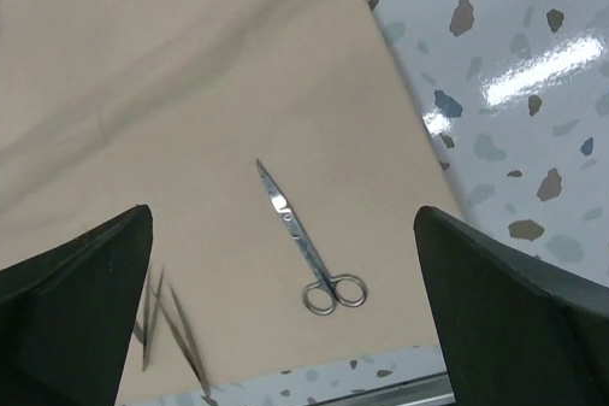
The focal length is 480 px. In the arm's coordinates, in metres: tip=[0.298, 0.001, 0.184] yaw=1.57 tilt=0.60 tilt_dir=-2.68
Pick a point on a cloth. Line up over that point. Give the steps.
Cloth: pixel (185, 33)
Where the gripper would land: (365, 100)
Offset right in the image: about -0.123 m
Offset up in the image: about 0.040 m
Image right, in the arm's axes = (cos(yaw), sin(yaw)) = (cos(1.57), sin(1.57)) = (0.001, 1.000)
Image up, in the arm's axes = (-sin(yaw), cos(yaw)) = (-1.000, 0.001)
Move = offset right * image right + offset up * image up = -0.123 * (0.001, 1.000) + 0.040 * (-1.000, 0.001) = (-0.040, -0.123) m
Target = tip + move = (0.298, 0.001) + (-0.040, -0.123) = (0.258, -0.122) m
Distance to move = sqrt((-0.040)^2 + (-0.123)^2) = 0.129 m
Lined up before the move (within 0.02 m)? 0.129 >= 0.02, so no
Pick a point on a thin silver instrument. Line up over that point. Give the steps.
Thin silver instrument: pixel (327, 282)
Where the gripper would land: (365, 100)
Offset right in the image: about -0.022 m
Offset up in the image: about -0.144 m
Image right, in the arm's axes = (cos(yaw), sin(yaw)) = (cos(1.57), sin(1.57)) = (0.001, 1.000)
Image up, in the arm's axes = (-sin(yaw), cos(yaw)) = (-1.000, 0.001)
Move = offset right * image right + offset up * image up = -0.022 * (0.001, 1.000) + (-0.144) * (-1.000, 0.001) = (0.144, -0.022) m
Target = tip + move = (0.298, 0.001) + (0.144, -0.022) = (0.442, -0.021) m
Distance to move = sqrt(0.144^2 + (-0.022)^2) = 0.146 m
Lined up before the move (within 0.02 m)? 0.146 >= 0.02, so no
